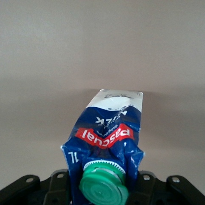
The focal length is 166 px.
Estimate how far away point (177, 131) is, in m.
0.368
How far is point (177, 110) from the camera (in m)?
0.355
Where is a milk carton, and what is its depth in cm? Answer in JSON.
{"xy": [106, 136], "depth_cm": 12.3}
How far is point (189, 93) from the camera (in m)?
0.343
